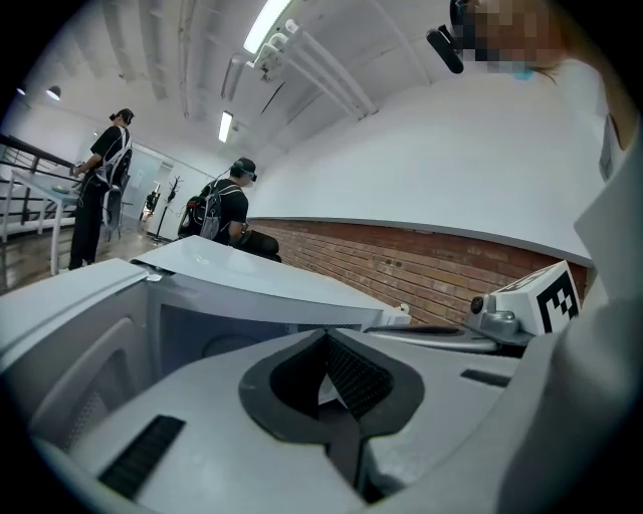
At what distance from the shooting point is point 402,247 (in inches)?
35.23

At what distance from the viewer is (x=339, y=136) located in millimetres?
1649

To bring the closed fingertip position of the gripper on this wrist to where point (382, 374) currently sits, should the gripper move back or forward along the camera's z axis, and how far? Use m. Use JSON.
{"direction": "back", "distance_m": 0.057}

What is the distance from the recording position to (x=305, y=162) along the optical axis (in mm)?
2103

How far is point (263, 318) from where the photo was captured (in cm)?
14.7

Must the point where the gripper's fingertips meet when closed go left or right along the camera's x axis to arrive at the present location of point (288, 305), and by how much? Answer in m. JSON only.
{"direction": "left", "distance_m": 0.045}

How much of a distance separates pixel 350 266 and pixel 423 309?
592 millimetres

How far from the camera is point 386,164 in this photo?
1001 mm

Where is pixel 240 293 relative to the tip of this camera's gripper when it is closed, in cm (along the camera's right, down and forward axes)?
(-8.4, -1.8, 1.9)

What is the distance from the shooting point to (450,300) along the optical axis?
621 millimetres

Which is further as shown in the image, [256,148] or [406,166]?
[256,148]

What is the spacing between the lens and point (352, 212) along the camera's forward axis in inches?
44.44

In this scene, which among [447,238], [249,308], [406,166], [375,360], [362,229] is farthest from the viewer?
[362,229]

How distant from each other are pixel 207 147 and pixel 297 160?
9.773ft

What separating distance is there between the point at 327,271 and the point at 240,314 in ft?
3.91

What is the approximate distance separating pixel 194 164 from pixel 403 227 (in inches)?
193.30

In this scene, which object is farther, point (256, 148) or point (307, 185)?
point (256, 148)

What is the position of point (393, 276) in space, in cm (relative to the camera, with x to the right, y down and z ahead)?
(43.8, 13.3, 88.7)

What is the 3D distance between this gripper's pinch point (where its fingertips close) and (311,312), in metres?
0.08

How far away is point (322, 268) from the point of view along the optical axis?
136.7 cm

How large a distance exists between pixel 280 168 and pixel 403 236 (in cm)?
305.0

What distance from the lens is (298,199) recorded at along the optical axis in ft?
6.09

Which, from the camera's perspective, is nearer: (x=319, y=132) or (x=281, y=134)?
(x=319, y=132)

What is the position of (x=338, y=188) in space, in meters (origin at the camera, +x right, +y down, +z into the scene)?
(0.144, -0.625, 1.341)

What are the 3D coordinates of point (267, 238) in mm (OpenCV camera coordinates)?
(-535, -165, 1431)

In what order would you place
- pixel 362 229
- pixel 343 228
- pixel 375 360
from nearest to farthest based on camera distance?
1. pixel 375 360
2. pixel 362 229
3. pixel 343 228

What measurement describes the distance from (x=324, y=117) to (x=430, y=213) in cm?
234.4
